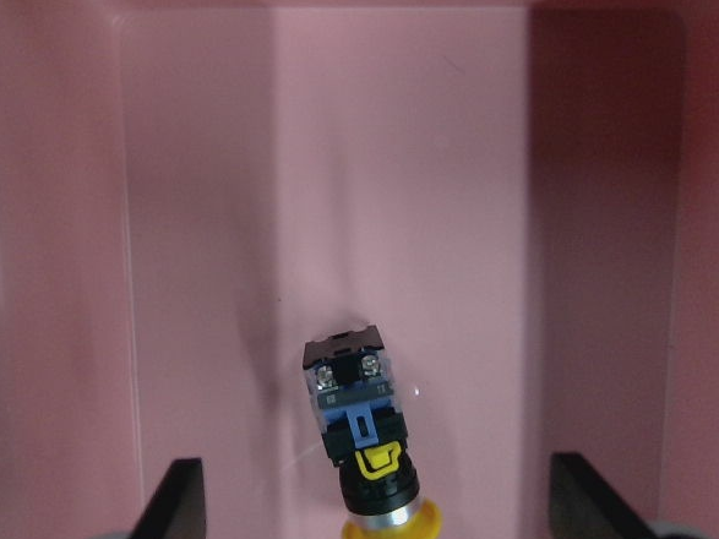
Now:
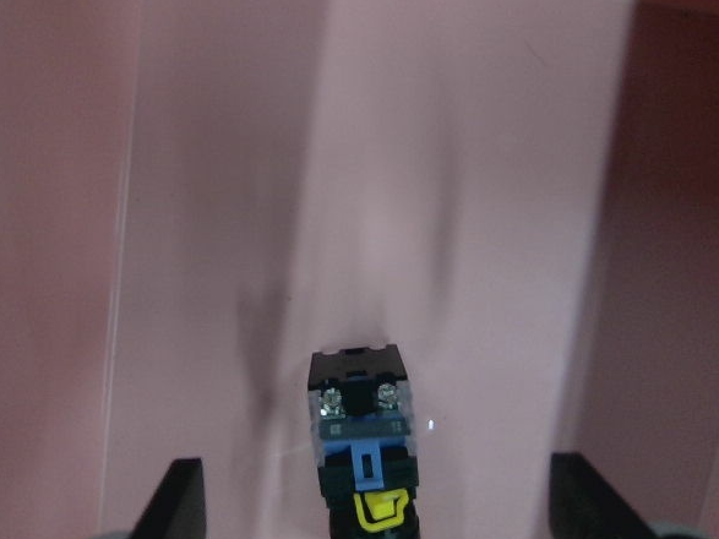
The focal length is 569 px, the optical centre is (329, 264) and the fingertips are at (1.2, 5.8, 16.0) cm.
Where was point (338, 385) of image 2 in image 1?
[328, 362]
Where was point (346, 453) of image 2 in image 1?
[343, 419]
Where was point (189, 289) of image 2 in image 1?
[192, 304]
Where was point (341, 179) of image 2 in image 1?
[307, 193]
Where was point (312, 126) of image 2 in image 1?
[277, 152]
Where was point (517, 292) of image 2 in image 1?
[471, 266]
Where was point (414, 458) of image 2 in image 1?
[400, 414]
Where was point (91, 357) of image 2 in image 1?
[117, 374]
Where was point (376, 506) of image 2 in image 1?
[374, 457]
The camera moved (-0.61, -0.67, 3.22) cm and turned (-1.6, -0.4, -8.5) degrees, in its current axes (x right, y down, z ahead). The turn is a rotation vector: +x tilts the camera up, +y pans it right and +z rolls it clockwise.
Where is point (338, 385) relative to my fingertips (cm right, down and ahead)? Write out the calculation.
Same point in image 1: (328, 362)
Lens distortion: small
Corrected for the turn = (328, 362) rotated by (1.6, 0.4, 8.5) degrees = (319, 345)
Shift in y = 345 - 385 = -40 px
Pixels from centre = 345 - 264 = 81 px
Depth = (focal length × move down - pixels from centre × move ahead) / shift = (569 × (-0.67) - 81 × 3.22) / (-40) = (-381.23 - 260.82) / (-40) = -642.05 / (-40) = 16.1 cm
Right of the camera = (x - centre x) × depth / focal length = (338 - 329) × 16.1 / 569 = 0.3 cm
Down from the camera = (y - centre y) × depth / focal length = (385 - 264) × 16.1 / 569 = 3.4 cm
From the fingertips = (right, down, depth) - fingertips = (0.3, 3.4, 16.1) - (1.2, 5.8, 16.0) = (-0.9, -2.4, 0.1) cm
Between the fingers? no
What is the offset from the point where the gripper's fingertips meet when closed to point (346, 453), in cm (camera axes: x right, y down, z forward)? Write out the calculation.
Same point in image 1: (343, 419)
Lens distortion: small
Corrected for the turn = (343, 419) rotated by (1.6, 0.4, 8.5) degrees = (325, 403)
Shift in y = 403 - 453 = -50 px
Pixels from centre = 403 - 264 = 139 px
Depth = (focal length × move down - pixels from centre × move ahead) / shift = (569 × (-0.67) - 139 × 3.22) / (-50) = (-381.23 - 447.58) / (-50) = -828.81 / (-50) = 16.6 cm
Right of the camera = (x - centre x) × depth / focal length = (346 - 329) × 16.6 / 569 = 0.5 cm
Down from the camera = (y - centre y) × depth / focal length = (453 - 264) × 16.6 / 569 = 5.5 cm
From the fingertips = (right, down, depth) - fingertips = (0.5, 5.5, 16.6) - (1.2, 5.8, 16.0) = (-0.7, -0.3, 0.6) cm
Between the fingers? maybe
